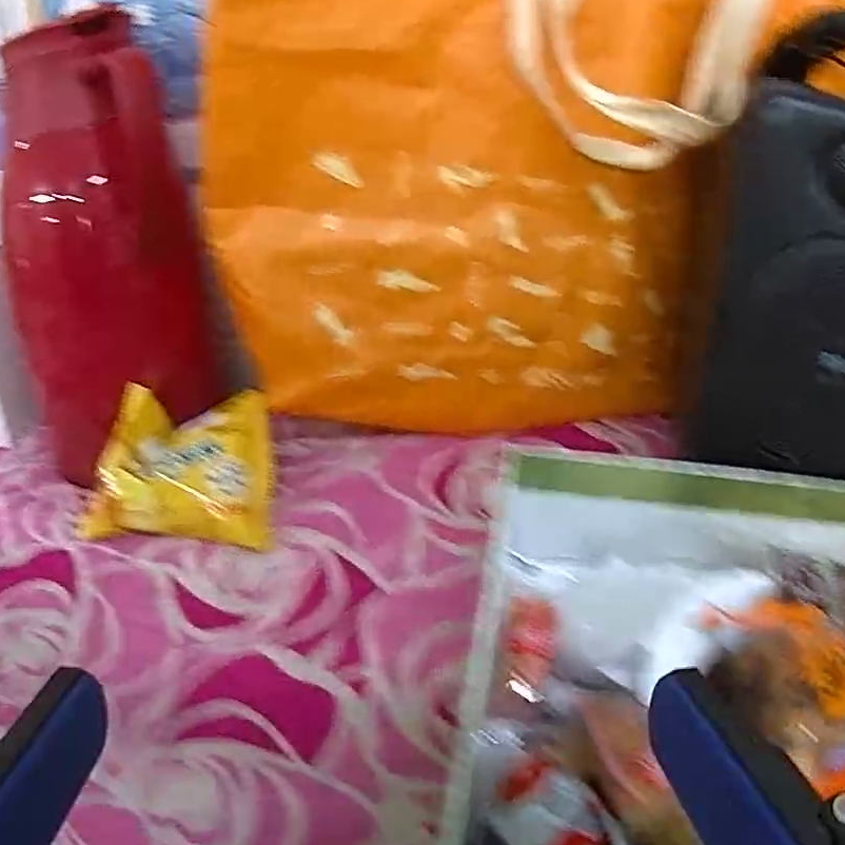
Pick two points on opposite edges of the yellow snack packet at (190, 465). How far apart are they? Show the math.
Real span ≈ 9.7 cm
Endpoints: (98, 459), (275, 471)
Apparent span = √((275 - 98)² + (471 - 459)²) = 177 px
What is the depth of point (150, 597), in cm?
30.9
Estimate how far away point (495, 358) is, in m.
0.355
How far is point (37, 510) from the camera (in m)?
0.365
